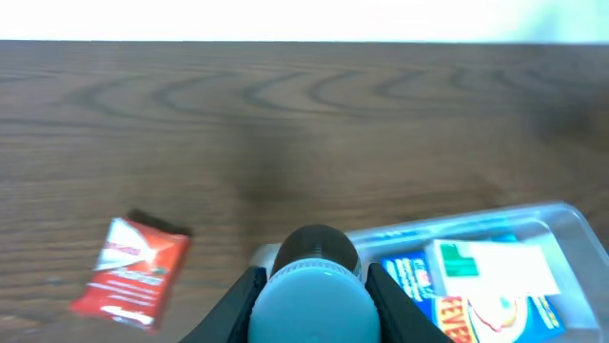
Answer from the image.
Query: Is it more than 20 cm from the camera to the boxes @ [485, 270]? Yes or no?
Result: Yes
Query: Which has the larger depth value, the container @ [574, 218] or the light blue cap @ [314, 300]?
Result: It's the container.
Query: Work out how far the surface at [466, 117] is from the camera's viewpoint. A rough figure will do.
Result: About 46 cm from the camera.
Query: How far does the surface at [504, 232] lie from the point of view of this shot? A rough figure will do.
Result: I'd say 33 cm.
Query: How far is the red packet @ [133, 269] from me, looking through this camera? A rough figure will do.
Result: The red packet @ [133, 269] sits about 27 cm away.
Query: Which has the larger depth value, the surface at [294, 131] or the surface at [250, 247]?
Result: I'd go with the surface at [294, 131].
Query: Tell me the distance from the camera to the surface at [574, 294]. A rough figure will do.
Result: Roughly 29 cm.
